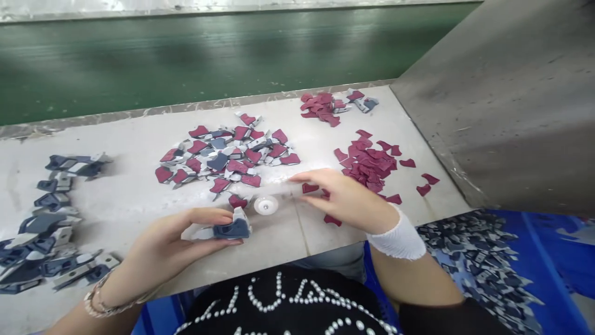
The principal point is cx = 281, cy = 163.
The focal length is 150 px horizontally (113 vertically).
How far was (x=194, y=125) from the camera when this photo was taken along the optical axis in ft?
0.972

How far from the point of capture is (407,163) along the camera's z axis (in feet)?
1.010

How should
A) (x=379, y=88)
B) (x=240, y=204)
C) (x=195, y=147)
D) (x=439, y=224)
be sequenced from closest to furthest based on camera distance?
(x=240, y=204), (x=195, y=147), (x=379, y=88), (x=439, y=224)

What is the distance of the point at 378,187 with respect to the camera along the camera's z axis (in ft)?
0.918

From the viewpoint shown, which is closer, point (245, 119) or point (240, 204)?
point (240, 204)

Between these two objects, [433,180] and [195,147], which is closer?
[195,147]

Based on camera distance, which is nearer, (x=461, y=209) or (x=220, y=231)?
(x=220, y=231)

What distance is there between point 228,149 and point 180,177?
0.102 meters

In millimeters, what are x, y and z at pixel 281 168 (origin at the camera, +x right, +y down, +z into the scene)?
(0, 13, 284)

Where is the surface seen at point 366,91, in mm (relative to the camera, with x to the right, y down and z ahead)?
(210, -235, 359)

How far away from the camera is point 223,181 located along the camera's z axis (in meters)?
0.256

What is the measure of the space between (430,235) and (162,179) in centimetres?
76.8

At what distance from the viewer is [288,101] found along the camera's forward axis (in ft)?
1.086

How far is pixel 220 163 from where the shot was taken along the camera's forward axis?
0.787ft

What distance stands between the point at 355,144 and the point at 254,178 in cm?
22.7

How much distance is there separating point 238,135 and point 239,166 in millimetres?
81

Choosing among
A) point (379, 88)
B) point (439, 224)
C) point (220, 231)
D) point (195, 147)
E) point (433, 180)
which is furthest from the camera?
point (439, 224)

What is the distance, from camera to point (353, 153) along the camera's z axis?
30.6 cm

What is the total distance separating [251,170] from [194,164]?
10.9cm

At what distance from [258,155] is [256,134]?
64 millimetres

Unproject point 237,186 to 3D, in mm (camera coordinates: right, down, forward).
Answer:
(-83, 56, 272)

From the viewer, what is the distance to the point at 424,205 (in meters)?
0.289

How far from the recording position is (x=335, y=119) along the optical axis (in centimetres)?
32.6
